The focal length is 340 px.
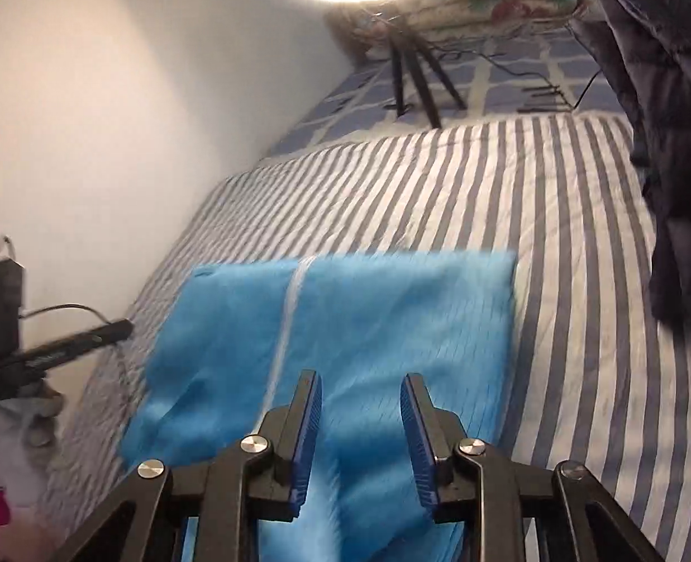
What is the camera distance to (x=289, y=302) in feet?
0.892

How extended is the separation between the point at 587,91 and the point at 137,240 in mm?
811

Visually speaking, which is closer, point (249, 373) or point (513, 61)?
point (249, 373)

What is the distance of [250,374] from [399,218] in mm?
216

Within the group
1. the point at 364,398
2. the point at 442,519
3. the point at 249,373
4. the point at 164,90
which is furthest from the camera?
the point at 164,90

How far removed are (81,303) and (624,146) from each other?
2.605 feet

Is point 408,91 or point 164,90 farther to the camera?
point 408,91

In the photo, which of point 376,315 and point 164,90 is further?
point 164,90

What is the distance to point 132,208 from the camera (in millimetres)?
512

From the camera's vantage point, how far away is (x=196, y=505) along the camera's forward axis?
0.062 meters

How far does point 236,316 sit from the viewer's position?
29.4 centimetres

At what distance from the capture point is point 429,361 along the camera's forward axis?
19.1cm

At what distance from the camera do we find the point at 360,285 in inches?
9.75

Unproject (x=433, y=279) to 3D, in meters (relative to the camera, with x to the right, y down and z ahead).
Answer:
(0.058, -0.001, 0.220)

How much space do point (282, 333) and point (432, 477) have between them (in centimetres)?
20.5

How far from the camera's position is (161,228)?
56.5 centimetres

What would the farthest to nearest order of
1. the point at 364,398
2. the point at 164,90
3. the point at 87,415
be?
the point at 164,90
the point at 87,415
the point at 364,398

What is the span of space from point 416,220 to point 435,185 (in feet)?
0.195

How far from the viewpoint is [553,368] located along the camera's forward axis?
0.187m

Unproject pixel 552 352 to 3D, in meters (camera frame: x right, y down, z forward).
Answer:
(0.137, 0.047, 0.195)

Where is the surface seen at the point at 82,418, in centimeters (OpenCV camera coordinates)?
(-40.8, 20.7, 38.4)

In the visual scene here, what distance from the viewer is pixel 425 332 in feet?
0.667

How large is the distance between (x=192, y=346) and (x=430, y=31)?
1021 mm
